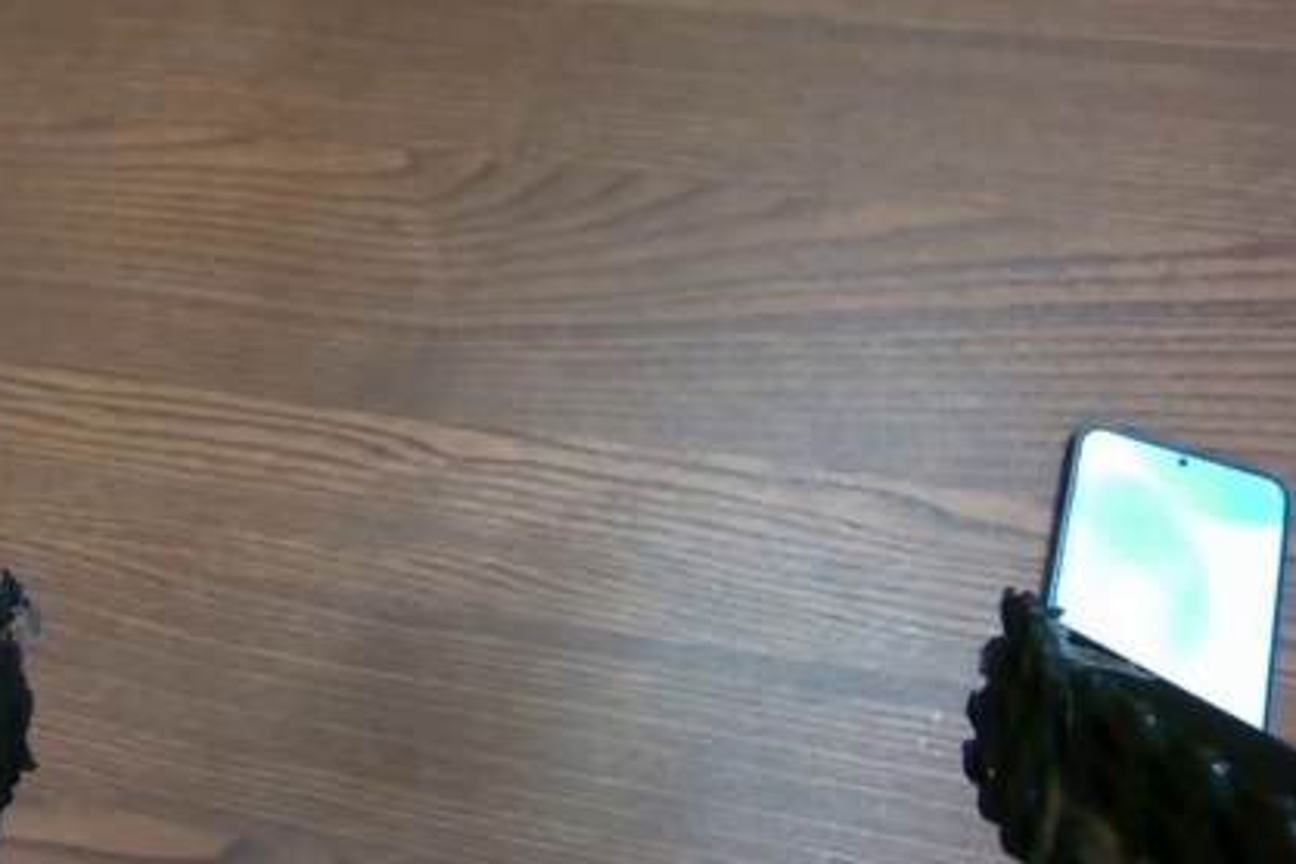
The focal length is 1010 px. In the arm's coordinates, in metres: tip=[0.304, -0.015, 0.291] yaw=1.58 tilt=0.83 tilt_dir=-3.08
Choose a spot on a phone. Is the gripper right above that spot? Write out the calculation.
Phone: pixel (1173, 517)
Where the gripper would land: (556, 691)
Error right in the image: about 0.230 m
Error up in the image: about 0.061 m
Image right, in the arm's axes = (cos(yaw), sin(yaw)) = (cos(1.58), sin(1.58)) = (-0.009, 1.000)
Image up, in the arm's axes = (-sin(yaw), cos(yaw)) = (-1.000, -0.009)
Move = error right * image right + error up * image up = 0.230 * (-0.009, 1.000) + 0.061 * (-1.000, -0.009) = (-0.063, 0.229) m
New position = tip + move = (0.304, -0.015) + (-0.063, 0.229) = (0.241, 0.214) m
Length of the move = sqrt((-0.063)^2 + 0.229^2) = 0.238 m
Lined up (within 0.02 m)? 0.238 >= 0.02, so no
